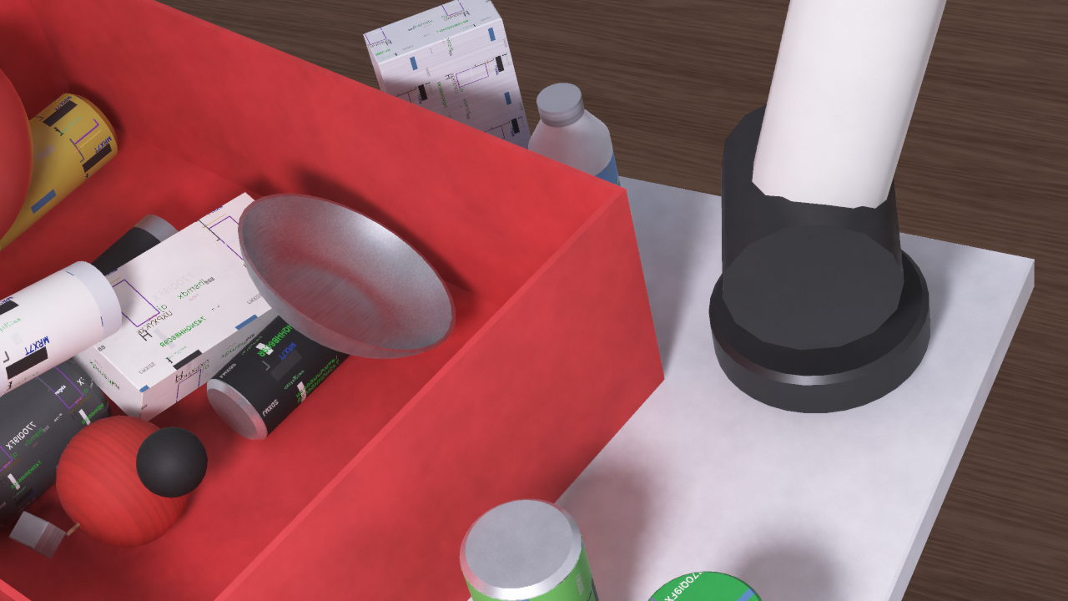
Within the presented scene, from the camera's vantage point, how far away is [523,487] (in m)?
1.117

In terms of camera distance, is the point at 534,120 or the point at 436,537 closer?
the point at 436,537

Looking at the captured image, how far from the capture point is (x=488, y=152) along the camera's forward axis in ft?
3.778

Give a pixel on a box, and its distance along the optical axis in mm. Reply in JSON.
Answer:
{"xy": [178, 315], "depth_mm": 1229}

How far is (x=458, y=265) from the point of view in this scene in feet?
4.188

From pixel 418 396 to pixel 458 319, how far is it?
0.906ft

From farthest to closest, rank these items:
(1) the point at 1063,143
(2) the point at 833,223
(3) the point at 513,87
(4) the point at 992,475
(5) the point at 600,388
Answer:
(1) the point at 1063,143 → (4) the point at 992,475 → (3) the point at 513,87 → (5) the point at 600,388 → (2) the point at 833,223

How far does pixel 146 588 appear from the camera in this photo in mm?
1162

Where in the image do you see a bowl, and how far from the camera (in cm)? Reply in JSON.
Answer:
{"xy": [344, 277], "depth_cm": 124.4}

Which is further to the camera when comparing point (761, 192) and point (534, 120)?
point (534, 120)

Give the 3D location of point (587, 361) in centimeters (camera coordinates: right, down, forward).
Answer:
(3.3, 3.7, 112.4)

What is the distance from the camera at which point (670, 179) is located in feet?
8.723

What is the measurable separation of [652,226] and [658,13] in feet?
5.502

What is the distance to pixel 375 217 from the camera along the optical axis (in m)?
1.310

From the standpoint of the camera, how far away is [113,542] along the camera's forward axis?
115.4cm

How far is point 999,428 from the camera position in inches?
88.25

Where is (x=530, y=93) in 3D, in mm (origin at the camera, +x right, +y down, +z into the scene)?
(-6, -320, 2855)

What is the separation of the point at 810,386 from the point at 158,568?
426mm

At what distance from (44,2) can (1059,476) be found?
1319 millimetres
